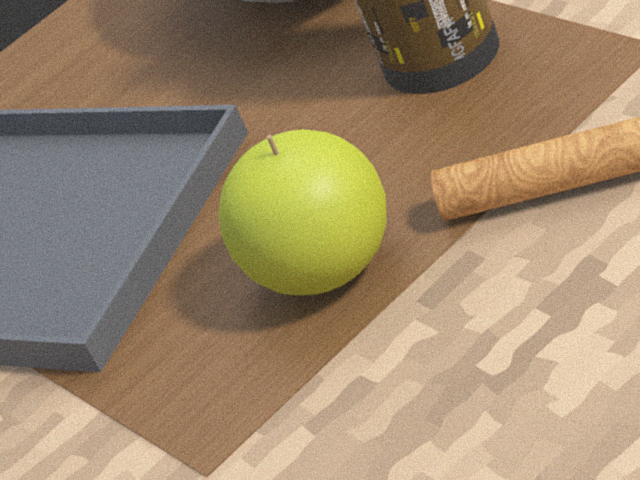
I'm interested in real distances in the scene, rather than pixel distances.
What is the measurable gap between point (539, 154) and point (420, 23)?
0.12 metres

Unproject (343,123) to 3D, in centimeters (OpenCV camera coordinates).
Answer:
(1.3, -6.2, 95.1)

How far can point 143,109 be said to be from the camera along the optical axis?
99.1 cm

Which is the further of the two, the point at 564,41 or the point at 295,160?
the point at 564,41

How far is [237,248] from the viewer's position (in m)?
0.82

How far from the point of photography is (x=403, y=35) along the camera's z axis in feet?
3.03

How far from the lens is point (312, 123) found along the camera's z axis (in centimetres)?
96.1

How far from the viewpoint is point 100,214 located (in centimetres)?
95.7

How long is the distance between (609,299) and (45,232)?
0.33 m

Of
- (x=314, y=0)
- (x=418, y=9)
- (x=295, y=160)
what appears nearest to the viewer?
(x=295, y=160)

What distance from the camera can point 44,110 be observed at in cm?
102.6

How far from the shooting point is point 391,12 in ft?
3.00

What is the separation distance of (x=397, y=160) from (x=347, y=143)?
0.08 meters

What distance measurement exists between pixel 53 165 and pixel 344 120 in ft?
0.58

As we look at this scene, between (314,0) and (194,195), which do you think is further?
(314,0)

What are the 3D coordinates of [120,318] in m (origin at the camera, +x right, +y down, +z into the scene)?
(-0.098, 0.039, 0.874)

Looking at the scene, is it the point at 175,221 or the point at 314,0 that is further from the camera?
the point at 314,0

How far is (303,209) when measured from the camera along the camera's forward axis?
0.80 m

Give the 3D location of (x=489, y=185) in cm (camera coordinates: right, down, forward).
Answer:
(8.0, -2.6, 83.7)

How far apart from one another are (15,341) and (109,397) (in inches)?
2.41

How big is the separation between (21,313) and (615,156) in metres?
0.31

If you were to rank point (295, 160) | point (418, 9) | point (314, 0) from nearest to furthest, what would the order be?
1. point (295, 160)
2. point (418, 9)
3. point (314, 0)

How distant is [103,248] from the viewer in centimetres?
93.3
